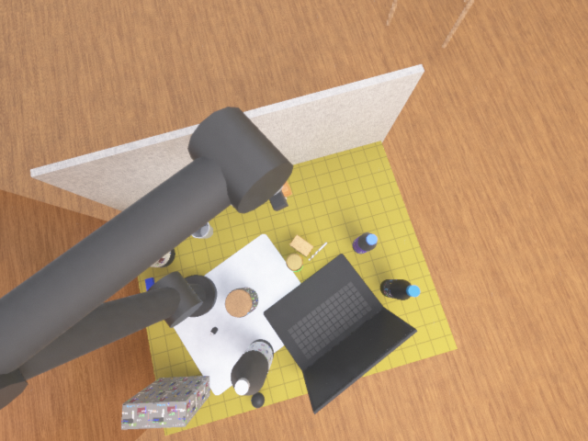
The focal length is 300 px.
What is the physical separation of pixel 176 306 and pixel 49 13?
2.440m

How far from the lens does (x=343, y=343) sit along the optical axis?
93.6cm

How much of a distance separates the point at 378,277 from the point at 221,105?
142.9 centimetres

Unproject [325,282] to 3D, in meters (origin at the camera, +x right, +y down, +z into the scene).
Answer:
(0.106, 0.208, 0.995)

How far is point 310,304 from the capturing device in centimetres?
98.3

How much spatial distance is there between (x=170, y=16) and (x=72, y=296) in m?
2.240

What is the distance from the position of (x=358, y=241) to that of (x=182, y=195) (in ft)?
2.093

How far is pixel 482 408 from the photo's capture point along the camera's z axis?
147.2 cm

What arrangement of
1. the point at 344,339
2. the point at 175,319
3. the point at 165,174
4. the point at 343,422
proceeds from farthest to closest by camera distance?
the point at 343,422 → the point at 344,339 → the point at 165,174 → the point at 175,319

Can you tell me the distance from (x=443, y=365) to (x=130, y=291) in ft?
5.013

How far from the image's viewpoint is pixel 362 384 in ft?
4.945

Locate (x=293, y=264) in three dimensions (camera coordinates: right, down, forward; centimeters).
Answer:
(-0.1, 13.1, 88.9)

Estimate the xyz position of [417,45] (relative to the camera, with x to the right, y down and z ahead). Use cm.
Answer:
(78.2, -110.8, 187.7)

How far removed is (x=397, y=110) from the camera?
2.968 ft

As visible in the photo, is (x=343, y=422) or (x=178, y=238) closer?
(x=178, y=238)

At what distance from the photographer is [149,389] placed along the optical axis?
0.861 m

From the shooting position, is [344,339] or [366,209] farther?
[366,209]

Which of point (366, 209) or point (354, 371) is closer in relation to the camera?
point (354, 371)

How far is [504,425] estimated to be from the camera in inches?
57.27

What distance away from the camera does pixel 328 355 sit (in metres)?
0.929

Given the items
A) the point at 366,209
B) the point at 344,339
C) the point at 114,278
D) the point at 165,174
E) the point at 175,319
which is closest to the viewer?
the point at 114,278

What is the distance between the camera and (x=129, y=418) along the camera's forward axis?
0.754 meters

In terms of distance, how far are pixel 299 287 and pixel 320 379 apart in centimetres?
28.1
